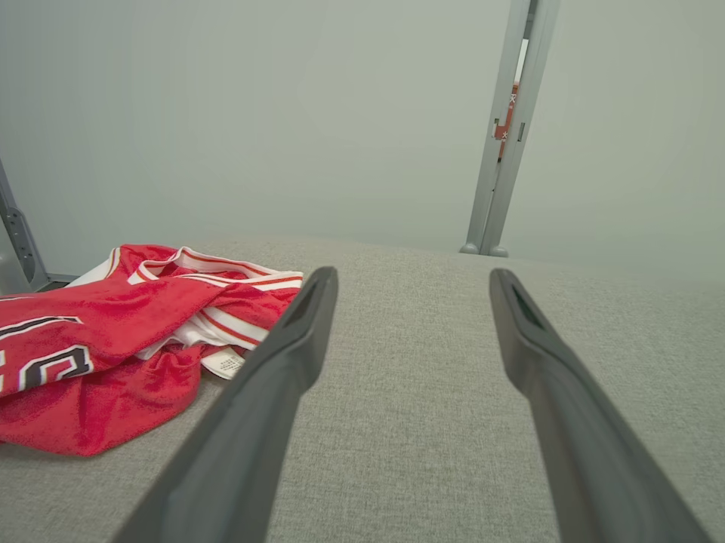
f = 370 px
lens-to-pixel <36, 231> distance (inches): 34.7
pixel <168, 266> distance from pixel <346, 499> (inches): 11.2
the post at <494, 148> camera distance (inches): 26.5
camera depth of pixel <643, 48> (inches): 21.9
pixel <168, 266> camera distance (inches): 15.0
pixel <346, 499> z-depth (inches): 7.9
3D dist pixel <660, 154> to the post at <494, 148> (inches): 12.8
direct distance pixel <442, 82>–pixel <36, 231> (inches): 37.2
